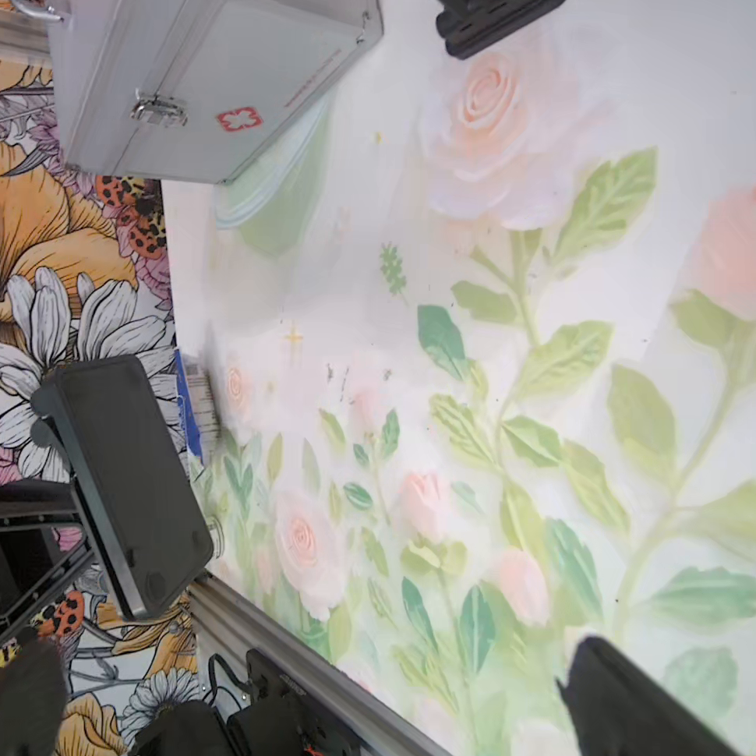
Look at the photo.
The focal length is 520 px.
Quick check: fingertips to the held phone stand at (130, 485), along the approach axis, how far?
around 128 millimetres
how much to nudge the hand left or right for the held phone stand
87 millimetres to the left
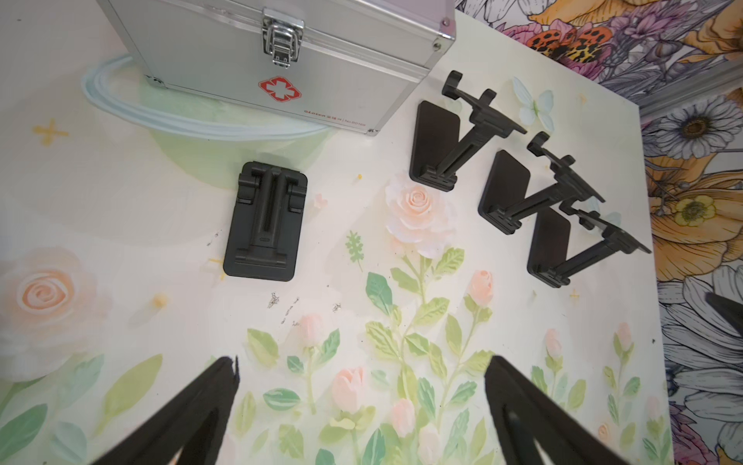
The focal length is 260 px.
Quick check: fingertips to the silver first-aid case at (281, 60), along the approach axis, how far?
around 192 millimetres
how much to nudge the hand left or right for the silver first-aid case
69 millimetres to the left
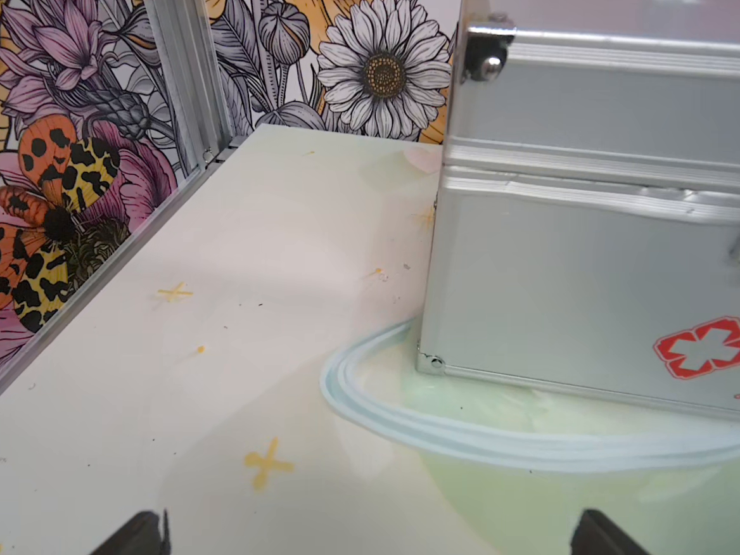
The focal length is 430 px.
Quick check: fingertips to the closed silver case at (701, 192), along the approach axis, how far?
around 83 millimetres
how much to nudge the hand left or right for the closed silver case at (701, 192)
112 millimetres to the right
